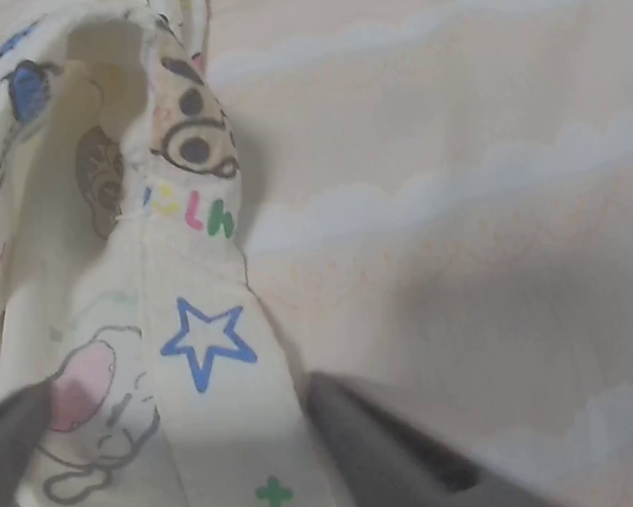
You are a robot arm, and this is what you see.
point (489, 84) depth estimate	126mm
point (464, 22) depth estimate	139mm
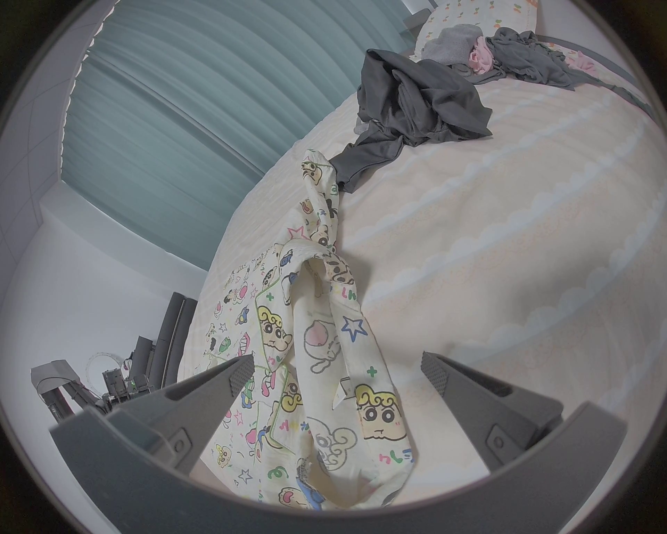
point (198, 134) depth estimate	988mm
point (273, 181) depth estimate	766mm
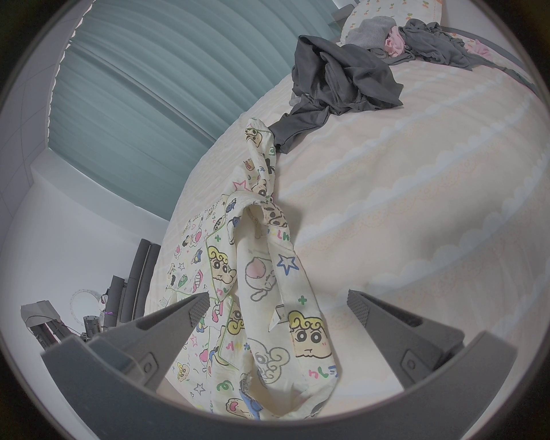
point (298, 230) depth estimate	177mm
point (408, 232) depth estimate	98mm
